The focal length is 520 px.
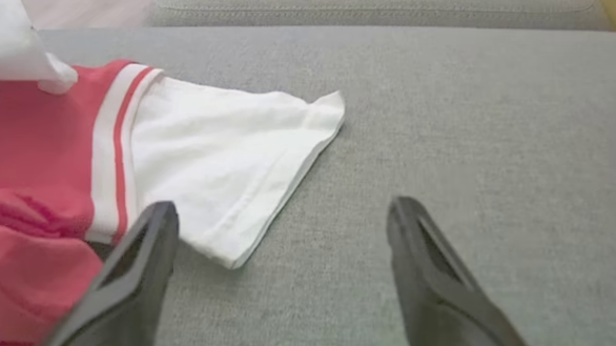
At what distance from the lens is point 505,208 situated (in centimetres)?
22.4

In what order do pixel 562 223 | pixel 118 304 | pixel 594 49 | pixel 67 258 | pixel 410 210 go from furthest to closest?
pixel 594 49 > pixel 562 223 > pixel 67 258 > pixel 410 210 > pixel 118 304

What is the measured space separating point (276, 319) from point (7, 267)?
8.8cm

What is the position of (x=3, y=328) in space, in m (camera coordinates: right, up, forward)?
(-0.083, -0.043, 0.135)

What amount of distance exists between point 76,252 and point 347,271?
9.6cm

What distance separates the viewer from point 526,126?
0.902 ft

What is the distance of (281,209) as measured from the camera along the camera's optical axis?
221 millimetres

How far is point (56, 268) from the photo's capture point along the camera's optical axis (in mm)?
152

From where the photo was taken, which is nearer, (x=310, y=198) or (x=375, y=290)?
(x=375, y=290)

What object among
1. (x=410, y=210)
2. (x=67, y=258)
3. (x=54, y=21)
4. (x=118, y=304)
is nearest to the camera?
(x=118, y=304)

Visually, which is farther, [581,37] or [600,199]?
[581,37]

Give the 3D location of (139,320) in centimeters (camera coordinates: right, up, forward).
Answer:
(-2.7, -2.4, 8.1)

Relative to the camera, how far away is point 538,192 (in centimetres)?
23.2

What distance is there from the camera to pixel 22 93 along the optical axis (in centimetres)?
22.5

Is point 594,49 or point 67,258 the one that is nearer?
point 67,258

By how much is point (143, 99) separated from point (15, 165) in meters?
0.086

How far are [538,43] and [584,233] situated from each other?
21.1 centimetres

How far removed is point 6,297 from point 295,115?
16.7 centimetres

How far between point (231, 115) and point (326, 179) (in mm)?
66

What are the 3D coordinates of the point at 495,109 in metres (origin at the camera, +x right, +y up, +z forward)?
(0.102, 0.034, 0.289)

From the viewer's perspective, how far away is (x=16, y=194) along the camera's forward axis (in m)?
0.161

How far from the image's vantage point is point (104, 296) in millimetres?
80

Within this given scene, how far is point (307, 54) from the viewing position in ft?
1.165
